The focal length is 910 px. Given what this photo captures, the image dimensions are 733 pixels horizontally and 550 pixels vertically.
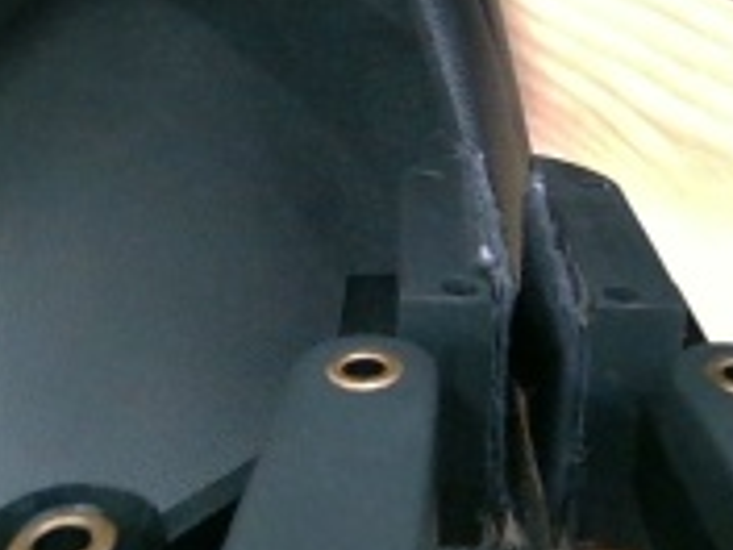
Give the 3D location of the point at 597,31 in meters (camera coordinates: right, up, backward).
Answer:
(0.049, 0.052, -0.186)

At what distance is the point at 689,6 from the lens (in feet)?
0.62

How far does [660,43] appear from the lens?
0.18m

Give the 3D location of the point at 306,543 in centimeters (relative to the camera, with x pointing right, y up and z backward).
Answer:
(-0.3, -1.6, -5.5)

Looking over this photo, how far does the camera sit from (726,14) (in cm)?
18.7

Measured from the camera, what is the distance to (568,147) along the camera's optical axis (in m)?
0.17

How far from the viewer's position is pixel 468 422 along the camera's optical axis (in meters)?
0.08

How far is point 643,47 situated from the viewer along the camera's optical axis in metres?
0.18

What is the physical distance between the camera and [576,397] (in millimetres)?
77

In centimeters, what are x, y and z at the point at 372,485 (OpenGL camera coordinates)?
(0.1, -1.3, -5.9)

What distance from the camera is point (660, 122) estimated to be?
0.559 feet

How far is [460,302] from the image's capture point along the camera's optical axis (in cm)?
7.7
